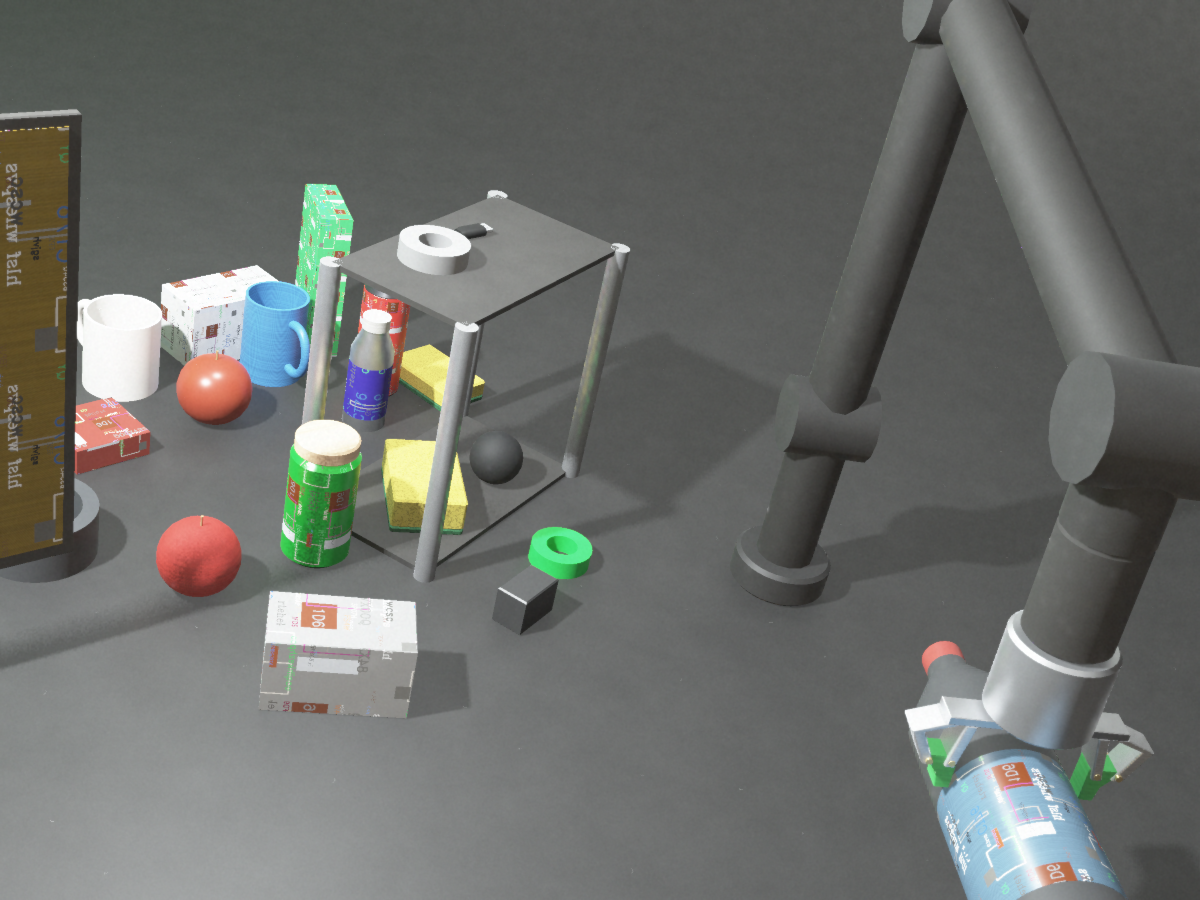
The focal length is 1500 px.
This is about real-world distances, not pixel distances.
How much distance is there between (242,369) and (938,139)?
75.2 cm

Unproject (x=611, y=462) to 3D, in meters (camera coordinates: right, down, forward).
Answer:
(0.013, 0.014, 1.691)

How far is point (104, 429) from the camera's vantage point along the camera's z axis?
4.914 feet

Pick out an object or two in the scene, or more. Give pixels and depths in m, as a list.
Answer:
- block (525, 599): 1.382 m
- box (107, 435): 1.490 m

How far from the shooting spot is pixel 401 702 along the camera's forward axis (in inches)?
49.74

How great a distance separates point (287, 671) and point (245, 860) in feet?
0.56

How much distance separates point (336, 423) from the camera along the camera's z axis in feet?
4.58

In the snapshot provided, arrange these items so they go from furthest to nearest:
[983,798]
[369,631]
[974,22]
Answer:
1. [369,631]
2. [974,22]
3. [983,798]

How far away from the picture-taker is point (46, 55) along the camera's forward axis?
2395 mm

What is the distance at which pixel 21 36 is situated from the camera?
244.4cm

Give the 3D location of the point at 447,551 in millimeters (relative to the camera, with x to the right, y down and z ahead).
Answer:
(-150, 100, 1477)

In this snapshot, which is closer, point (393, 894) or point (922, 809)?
point (393, 894)

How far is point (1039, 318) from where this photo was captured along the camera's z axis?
90.22 inches

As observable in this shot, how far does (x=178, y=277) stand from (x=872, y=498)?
34.92 inches

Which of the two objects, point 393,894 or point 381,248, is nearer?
point 393,894

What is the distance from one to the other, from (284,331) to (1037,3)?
10.566 ft

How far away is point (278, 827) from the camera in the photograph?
1.15m

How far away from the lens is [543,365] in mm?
1852
